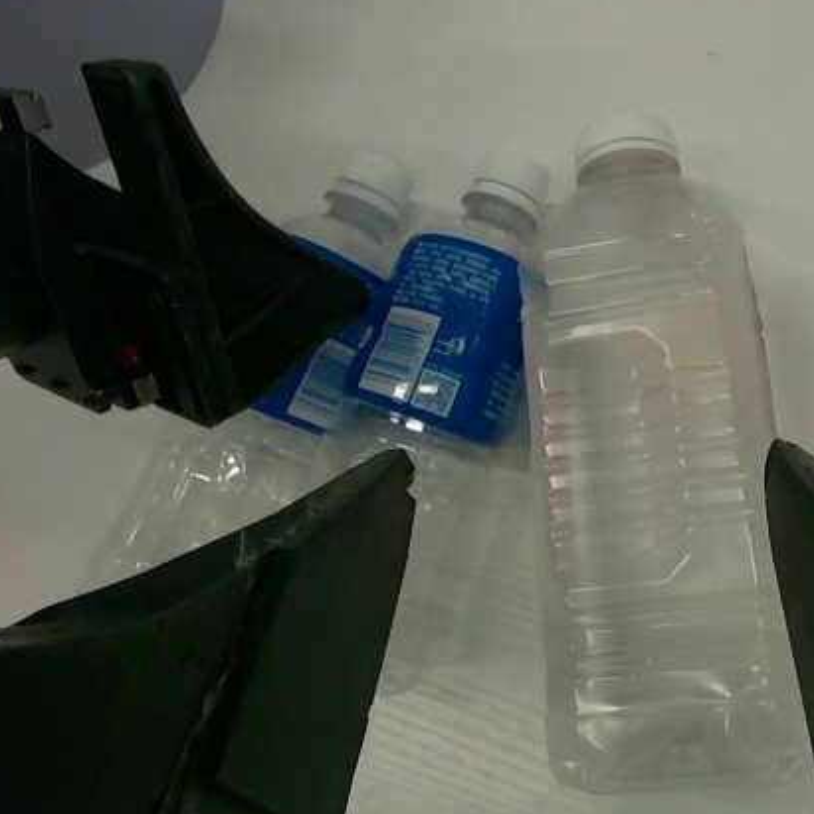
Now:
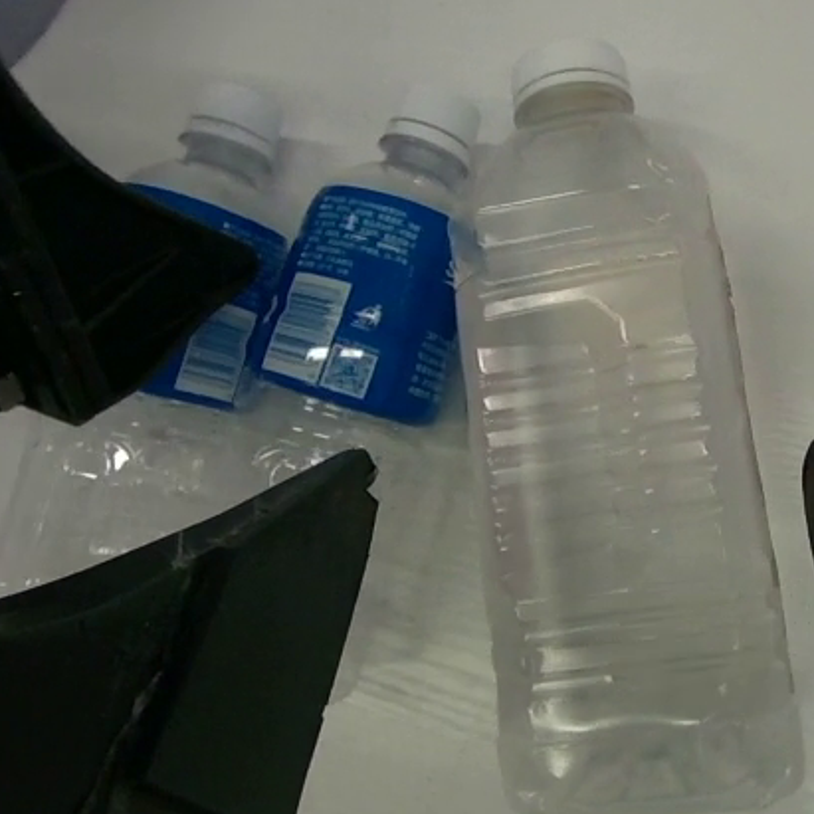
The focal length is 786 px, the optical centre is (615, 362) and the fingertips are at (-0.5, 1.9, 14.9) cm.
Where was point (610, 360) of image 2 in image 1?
[655, 381]
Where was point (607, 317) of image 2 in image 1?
[654, 345]
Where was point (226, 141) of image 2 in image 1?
[363, 202]
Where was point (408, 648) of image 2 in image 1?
[464, 653]
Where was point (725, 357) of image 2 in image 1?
[756, 383]
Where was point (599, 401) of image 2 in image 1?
[644, 417]
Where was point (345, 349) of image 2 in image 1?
[433, 373]
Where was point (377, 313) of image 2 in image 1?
[461, 344]
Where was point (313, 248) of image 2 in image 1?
[408, 286]
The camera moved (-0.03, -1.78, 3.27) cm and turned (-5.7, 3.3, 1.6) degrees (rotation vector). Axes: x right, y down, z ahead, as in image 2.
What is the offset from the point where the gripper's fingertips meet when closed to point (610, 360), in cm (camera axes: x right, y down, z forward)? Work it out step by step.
Match in image 1: (655, 381)
Lens distortion: small
With the camera's turn undone = (655, 381) rotated by (5.7, -3.3, -1.6) degrees = (609, 302)
Shift in y = 302 − 360 = -58 px
Pixels from centre = 302 − 362 = -60 px
Depth = (focal length × move down − pixels from centre × move ahead) / shift = (786 × (-1.78) − (-60) × 3.27) / (-58) = (-1399.08 − (-196.2)) / (-58) = -1202.88 / (-58) = 20.7 cm
Right of the camera = (x − centre x) × depth / focal length = (610 − 615) × 20.7 / 786 = -0.1 cm
Down from the camera = (y − centre y) × depth / focal length = (360 − 362) × 20.7 / 786 = -0.1 cm
Offset = (right, down, depth) − fingertips = (-0.1, -0.1, 20.7) − (-0.5, 1.9, 14.9) = (0.4, -2.0, 5.8) cm
If I closed now, would that point be between the fingertips? no
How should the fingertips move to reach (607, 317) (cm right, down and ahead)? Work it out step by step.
Match in image 1: (654, 345)
Lens distortion: small
With the camera's turn undone = (654, 345) rotated by (5.7, -3.3, -1.6) degrees = (607, 266)
Shift in y = 266 − 317 = -51 px
Pixels from centre = 266 − 362 = -96 px
Depth = (focal length × move down − pixels from centre × move ahead) / shift = (786 × (-1.78) − (-96) × 3.27) / (-51) = (-1399.08 − (-313.92)) / (-51) = -1085.16 / (-51) = 21.3 cm
Right of the camera = (x − centre x) × depth / focal length = (607 − 615) × 21.3 / 786 = -0.2 cm
Down from the camera = (y − centre y) × depth / focal length = (317 − 362) × 21.3 / 786 = -1.2 cm
Offset = (right, down, depth) − fingertips = (-0.2, -1.2, 21.3) − (-0.5, 1.9, 14.9) = (0.3, -3.1, 6.4) cm
If I closed now, would that point be between the fingertips? no
